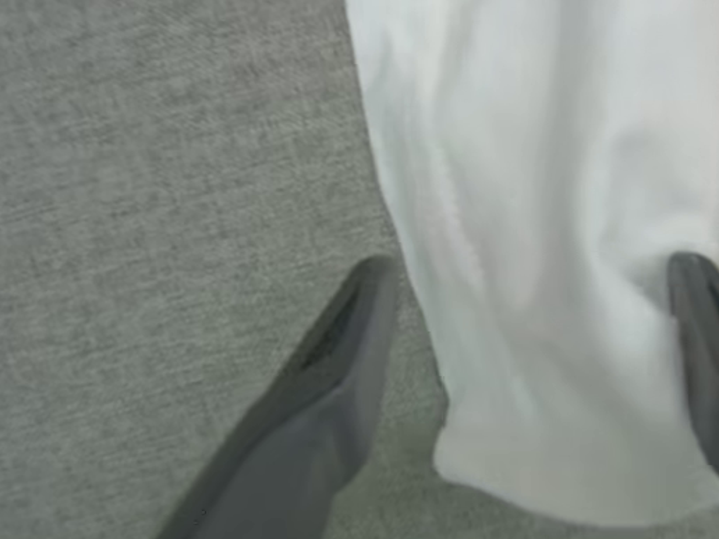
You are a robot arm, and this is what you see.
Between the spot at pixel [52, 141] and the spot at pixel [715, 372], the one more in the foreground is the spot at pixel [715, 372].
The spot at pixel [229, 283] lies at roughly 13 cm from the camera.
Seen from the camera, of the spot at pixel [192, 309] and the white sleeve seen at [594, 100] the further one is the spot at pixel [192, 309].
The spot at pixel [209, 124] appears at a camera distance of 13 cm.
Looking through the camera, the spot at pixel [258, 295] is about 13 cm away.
